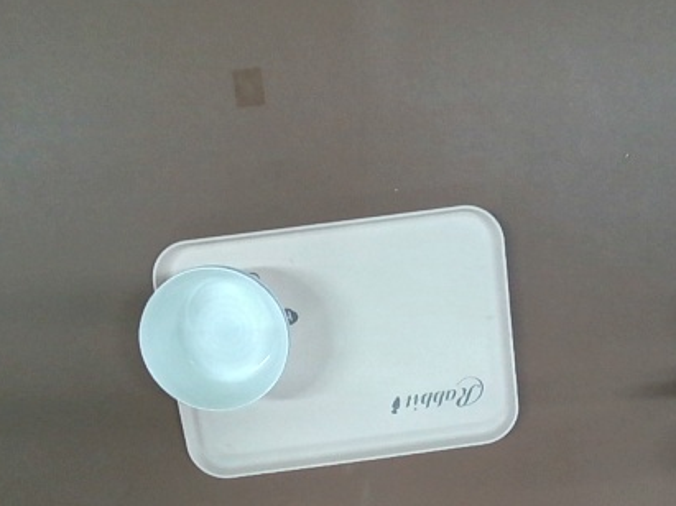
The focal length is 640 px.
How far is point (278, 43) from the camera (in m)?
0.522
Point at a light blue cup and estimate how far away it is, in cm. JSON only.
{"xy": [212, 334], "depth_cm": 55.3}
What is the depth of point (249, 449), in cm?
59.3
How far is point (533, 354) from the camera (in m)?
0.588
